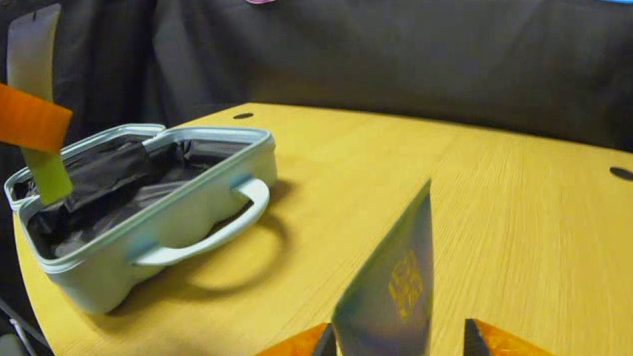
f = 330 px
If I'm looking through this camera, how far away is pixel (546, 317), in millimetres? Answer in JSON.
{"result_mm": 188}
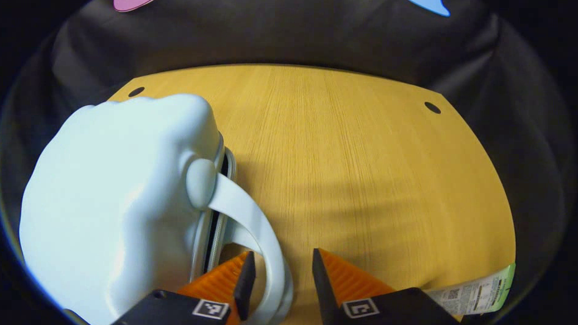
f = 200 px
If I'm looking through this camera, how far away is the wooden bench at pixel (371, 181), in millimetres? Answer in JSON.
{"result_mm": 253}
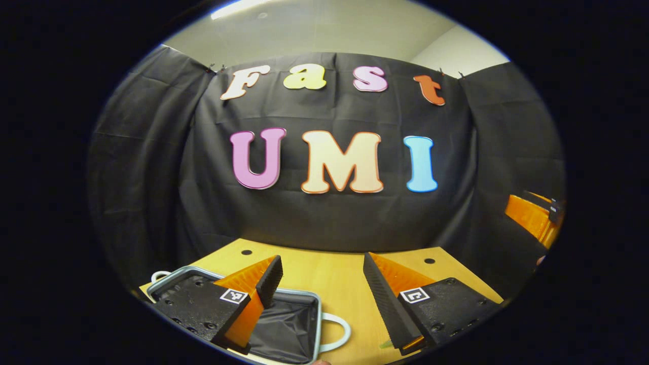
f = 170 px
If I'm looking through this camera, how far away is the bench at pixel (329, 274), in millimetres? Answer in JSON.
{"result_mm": 517}
